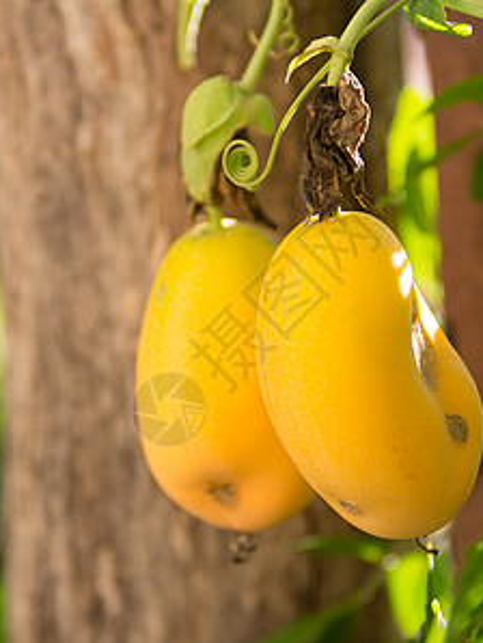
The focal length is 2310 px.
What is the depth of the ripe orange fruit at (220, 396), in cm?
45.6
